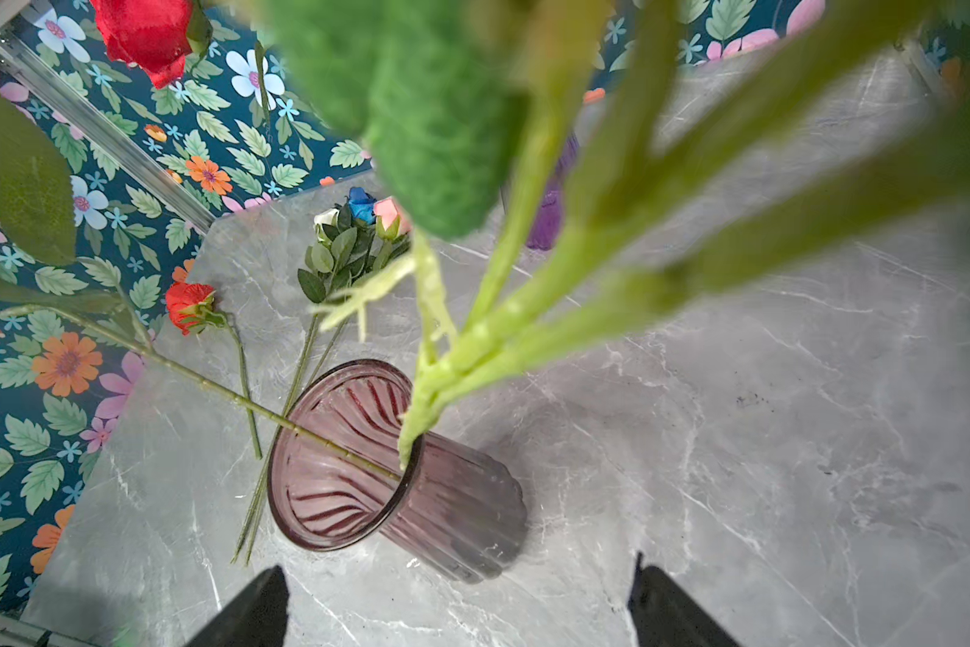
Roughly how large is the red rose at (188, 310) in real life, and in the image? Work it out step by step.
True size ≈ 8.4 cm
Opposite edges: (187, 334), (191, 283)
Size in pixels = √((191 − 187)² + (334 − 283)²) = 51 px
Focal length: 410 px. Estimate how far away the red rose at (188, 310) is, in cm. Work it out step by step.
Depth = focal length × true size ÷ size in pixels = 410 × 8.4 ÷ 51 = 67.5 cm
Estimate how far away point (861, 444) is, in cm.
30.2
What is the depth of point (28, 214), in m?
0.18
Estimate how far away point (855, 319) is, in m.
0.34
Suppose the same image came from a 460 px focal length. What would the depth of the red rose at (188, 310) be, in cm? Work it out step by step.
Depth = focal length × true size ÷ size in pixels = 460 × 8.4 ÷ 51 = 75.8 cm
